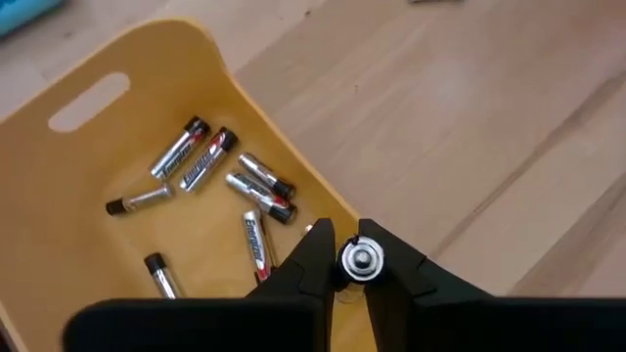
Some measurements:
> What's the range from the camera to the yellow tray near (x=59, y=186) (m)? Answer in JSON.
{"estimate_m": 0.186}
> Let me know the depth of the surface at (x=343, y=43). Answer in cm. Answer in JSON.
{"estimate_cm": 24.9}
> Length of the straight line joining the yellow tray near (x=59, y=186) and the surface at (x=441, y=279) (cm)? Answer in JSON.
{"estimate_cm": 21.6}
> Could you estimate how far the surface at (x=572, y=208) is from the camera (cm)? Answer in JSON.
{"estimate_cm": 20.8}
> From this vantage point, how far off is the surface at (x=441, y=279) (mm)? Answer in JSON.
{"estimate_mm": 64}
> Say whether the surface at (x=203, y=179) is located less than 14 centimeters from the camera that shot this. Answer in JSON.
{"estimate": false}
